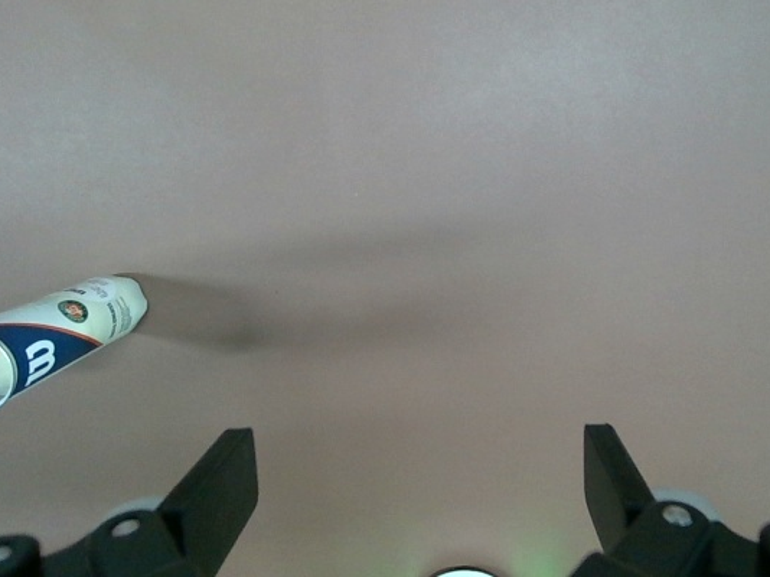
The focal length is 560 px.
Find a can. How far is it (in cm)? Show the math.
Pixel: (45, 335)
Opposite edges: (40, 300), (74, 361)
Span in the image = sqrt((74 - 40)**2 + (361 - 300)**2) = 70 px
Actual span ~ 6.7 cm
Depth = focal length * actual span / span in the image = 560 * 6.7 / 70 = 53.6 cm
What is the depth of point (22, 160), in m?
0.64
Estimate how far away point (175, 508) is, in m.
0.12
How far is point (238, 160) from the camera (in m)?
0.64
